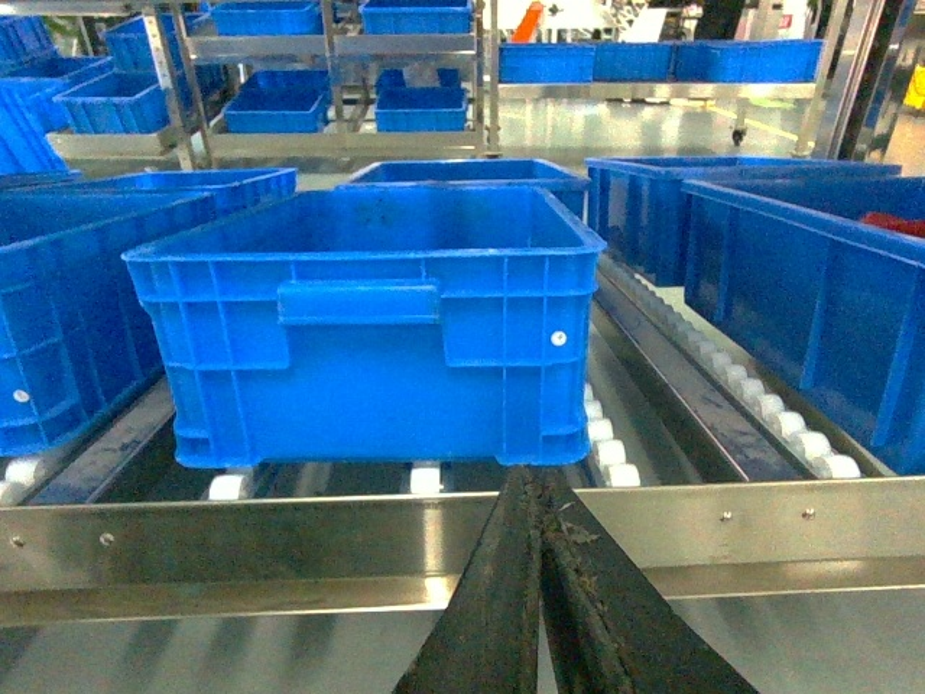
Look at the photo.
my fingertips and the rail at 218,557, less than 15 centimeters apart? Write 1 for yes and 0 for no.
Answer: 0
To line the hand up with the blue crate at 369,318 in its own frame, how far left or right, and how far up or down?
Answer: left 7.9 centimeters, then down 9.3 centimeters
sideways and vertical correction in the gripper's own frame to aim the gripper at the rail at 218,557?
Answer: left 18.3 centimeters, then down 23.9 centimeters
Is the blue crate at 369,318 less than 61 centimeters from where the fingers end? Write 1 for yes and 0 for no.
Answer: 1
